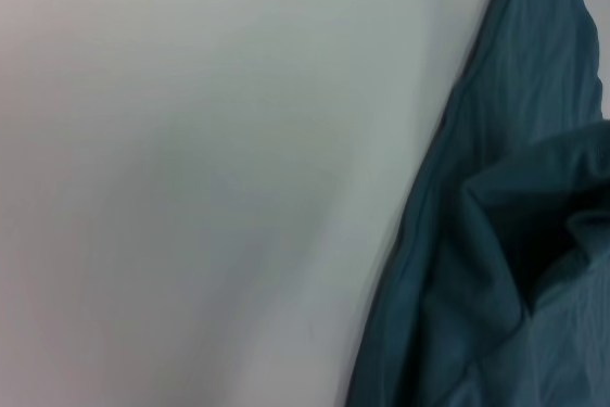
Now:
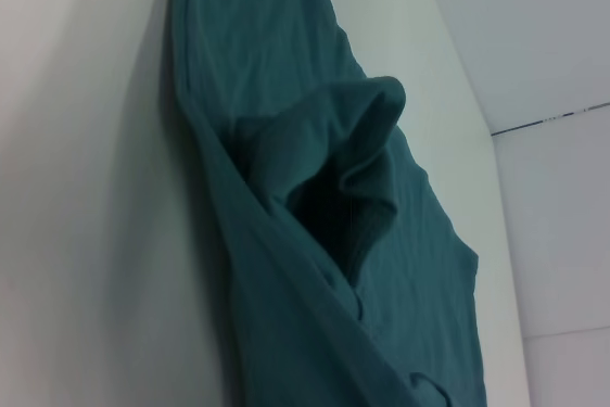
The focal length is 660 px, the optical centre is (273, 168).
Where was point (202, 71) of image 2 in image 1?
[505, 82]
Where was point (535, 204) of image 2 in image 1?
out of view
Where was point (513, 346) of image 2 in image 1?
out of view
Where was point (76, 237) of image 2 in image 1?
[410, 196]
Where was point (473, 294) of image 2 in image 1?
out of view
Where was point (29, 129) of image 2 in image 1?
[401, 93]
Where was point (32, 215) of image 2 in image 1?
[391, 166]
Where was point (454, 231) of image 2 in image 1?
out of view
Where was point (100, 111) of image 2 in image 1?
[439, 94]
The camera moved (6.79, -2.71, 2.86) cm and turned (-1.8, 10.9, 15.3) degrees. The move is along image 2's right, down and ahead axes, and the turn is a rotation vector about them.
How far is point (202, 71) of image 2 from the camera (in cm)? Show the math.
In image 1: (505, 82)
Lens distortion: small
Without the rotation = (505, 82) rotated by (1.8, -10.9, -15.3) degrees = (342, 25)
Parallax in x = 342 − 202 = 140 px
Pixels from centre = 342 − 273 = 69 px
Depth = (focal length × move right − pixels from centre × move ahead) ÷ parallax = (660 × 6.79 − 69 × 2.86) ÷ 140 = (4481.4 − 197.34) ÷ 140 = 4284.06 ÷ 140 = 30.6 cm
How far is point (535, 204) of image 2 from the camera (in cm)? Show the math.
In image 1: out of view, so can't triangulate
Depth by eye ≈ 104.8 cm
